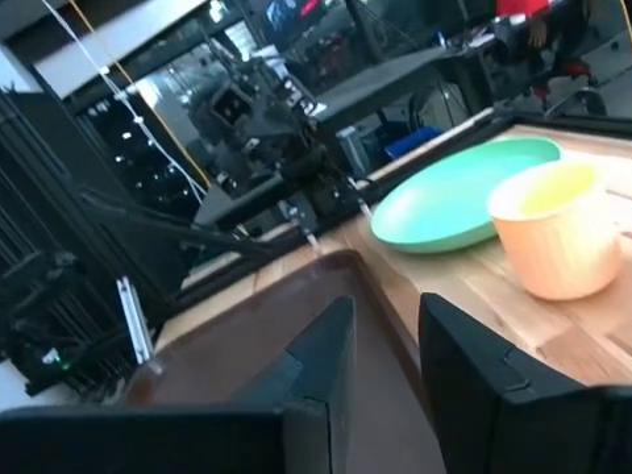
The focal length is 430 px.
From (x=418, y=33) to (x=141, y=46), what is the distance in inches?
80.58

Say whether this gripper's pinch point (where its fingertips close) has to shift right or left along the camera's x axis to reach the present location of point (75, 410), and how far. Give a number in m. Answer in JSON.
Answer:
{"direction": "left", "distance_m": 0.037}

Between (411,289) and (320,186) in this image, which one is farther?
(320,186)

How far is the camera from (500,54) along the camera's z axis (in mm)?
2374

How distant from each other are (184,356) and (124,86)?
3269 mm

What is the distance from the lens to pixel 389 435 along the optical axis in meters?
0.318

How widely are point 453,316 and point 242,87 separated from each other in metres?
0.562

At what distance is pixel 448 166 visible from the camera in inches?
25.14

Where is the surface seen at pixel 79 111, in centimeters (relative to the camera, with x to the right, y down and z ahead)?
(-177.2, -94.7, 329.6)

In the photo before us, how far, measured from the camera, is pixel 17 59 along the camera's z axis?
3.055 metres

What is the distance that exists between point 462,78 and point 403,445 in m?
2.787

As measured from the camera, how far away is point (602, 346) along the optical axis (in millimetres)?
285

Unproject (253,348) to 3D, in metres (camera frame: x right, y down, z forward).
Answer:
(-0.077, 0.139, 0.538)

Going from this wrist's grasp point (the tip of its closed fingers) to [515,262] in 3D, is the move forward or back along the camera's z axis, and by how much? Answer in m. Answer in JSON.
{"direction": "forward", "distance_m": 0.238}

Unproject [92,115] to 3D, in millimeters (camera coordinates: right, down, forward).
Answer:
(-1687, -925, 3320)

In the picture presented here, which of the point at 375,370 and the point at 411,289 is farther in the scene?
the point at 411,289

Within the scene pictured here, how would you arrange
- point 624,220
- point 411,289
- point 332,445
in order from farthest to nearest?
point 411,289
point 624,220
point 332,445

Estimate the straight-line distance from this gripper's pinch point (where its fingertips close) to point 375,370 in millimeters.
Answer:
298

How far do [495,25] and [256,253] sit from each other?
2.234 m

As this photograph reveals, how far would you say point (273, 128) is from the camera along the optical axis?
0.566 m

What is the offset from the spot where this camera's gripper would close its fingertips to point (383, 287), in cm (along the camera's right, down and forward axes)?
(6.4, 4.2, 39.9)

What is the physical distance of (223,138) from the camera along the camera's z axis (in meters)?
0.591

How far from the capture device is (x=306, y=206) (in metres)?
0.808

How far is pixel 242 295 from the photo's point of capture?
0.725 m

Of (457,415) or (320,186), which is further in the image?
(320,186)

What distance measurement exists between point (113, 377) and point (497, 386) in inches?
35.37

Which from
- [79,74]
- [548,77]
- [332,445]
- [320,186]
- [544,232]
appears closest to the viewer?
[332,445]
